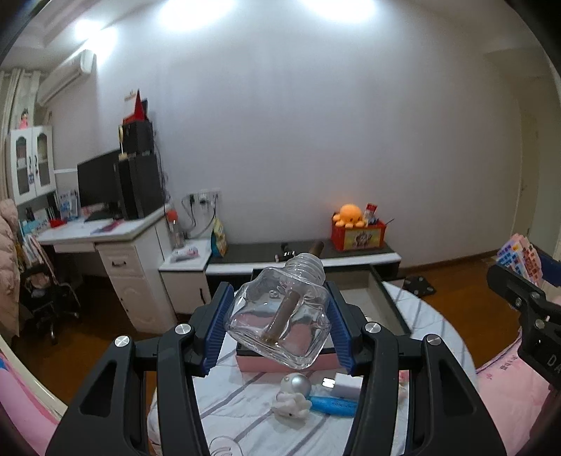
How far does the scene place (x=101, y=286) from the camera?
159.7 cm

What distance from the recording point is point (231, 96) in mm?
1157

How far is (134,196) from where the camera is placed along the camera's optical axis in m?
1.03

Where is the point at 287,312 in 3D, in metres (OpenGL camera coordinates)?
(0.006, -0.039, -0.098)

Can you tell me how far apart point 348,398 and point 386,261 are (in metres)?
1.08

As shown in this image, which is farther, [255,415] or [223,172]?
[223,172]

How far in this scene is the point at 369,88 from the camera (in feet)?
3.72

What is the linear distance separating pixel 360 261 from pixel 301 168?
0.68m

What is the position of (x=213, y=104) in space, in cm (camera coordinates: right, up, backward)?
(-39.4, 80.5, -116.9)

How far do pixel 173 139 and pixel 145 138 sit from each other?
0.701 ft

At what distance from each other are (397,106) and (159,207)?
1785 millimetres

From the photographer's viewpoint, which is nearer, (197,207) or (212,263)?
(212,263)

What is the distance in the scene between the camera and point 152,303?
3.486 feet

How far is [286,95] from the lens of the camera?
1165 mm

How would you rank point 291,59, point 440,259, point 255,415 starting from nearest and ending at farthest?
point 255,415, point 291,59, point 440,259

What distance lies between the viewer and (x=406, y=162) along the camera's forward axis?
1317mm

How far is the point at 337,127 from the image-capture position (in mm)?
1242

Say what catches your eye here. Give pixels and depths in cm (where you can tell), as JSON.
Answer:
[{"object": "open dark drawer", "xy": [382, 295], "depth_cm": 39.0}, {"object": "pastel brick model", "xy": [522, 260]}, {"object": "low cabinet", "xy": [351, 261]}, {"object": "blue flat case", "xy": [333, 405], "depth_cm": 21.3}, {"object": "round table", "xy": [421, 316], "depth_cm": 35.4}, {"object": "square-bodied bottle", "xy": [281, 312], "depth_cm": 9.8}]
